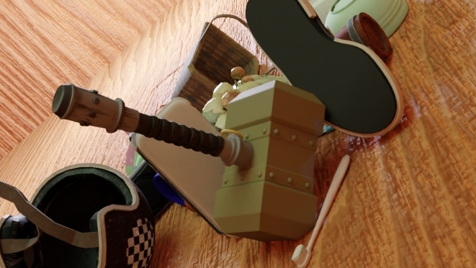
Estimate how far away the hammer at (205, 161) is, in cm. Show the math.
Edges: (52, 108), (324, 108)
Physical size parallel to the image plane: about 32.0 cm
Apparent size = 324 - 52 = 272 px
Focal length: about 660 px
Distance = focal length * physical size / apparent size = 660 * 32.0 / 272 = 77.6 cm
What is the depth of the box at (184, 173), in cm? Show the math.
Edges: (130, 139), (224, 233)
Physical size parallel to the image plane: about 18.5 cm
Apparent size = sqrt((224 - 130)^2 + (233 - 139)^2) = 133 px
Distance = focal length * physical size / apparent size = 660 * 18.5 / 133 = 91.8 cm
